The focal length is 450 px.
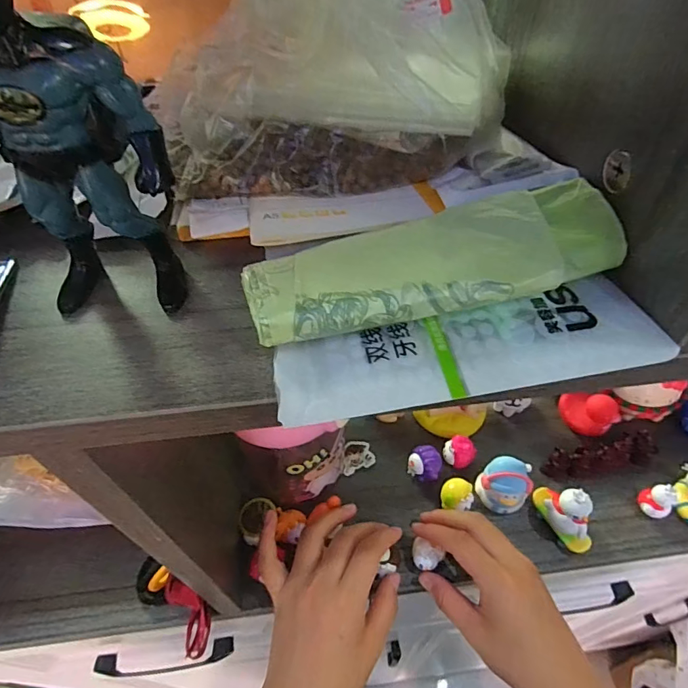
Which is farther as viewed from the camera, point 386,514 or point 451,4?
point 386,514

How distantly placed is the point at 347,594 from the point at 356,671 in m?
0.046

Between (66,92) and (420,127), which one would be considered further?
(420,127)

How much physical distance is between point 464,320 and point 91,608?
386 millimetres

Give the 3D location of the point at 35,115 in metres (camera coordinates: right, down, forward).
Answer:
(-0.082, -0.061, 0.119)

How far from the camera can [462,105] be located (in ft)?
0.600

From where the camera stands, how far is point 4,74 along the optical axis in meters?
0.113

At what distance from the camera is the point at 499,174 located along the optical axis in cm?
19.4

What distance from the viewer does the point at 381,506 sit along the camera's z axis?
15.88 inches

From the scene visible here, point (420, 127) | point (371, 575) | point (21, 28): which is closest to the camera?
point (21, 28)

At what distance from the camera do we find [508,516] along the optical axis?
38.7 centimetres

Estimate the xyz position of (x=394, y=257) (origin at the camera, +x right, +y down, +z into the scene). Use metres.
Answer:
(0.018, -0.031, 0.163)

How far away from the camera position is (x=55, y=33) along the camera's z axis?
11.6 cm

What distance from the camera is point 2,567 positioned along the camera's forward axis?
0.377 metres

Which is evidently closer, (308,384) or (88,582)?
(308,384)

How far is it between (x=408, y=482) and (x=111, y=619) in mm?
266

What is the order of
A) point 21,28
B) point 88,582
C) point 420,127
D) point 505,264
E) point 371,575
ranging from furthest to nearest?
point 88,582 → point 371,575 → point 420,127 → point 505,264 → point 21,28

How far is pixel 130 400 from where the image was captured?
0.143 m

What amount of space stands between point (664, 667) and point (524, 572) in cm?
79.7

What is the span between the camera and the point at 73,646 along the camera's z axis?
42.6cm

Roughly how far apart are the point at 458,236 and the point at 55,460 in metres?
0.162

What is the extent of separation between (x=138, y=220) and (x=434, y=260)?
10.4cm

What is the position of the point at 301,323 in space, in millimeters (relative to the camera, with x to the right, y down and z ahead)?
(-14, -7, 144)
